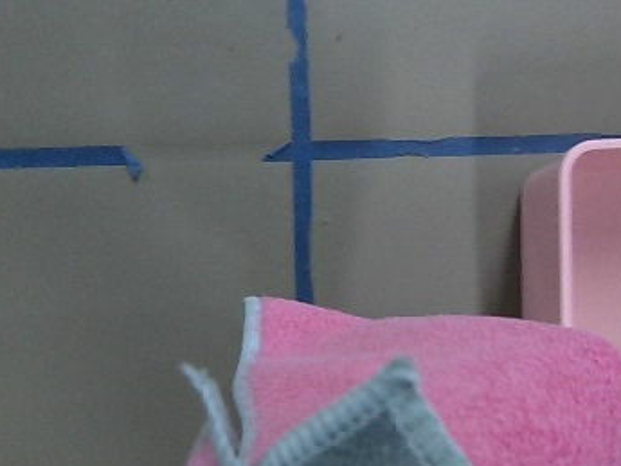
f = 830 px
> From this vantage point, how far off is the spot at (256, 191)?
441 millimeters.
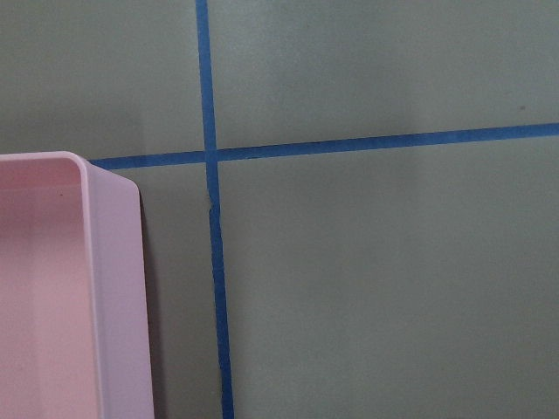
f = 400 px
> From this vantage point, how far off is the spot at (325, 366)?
344 millimeters.
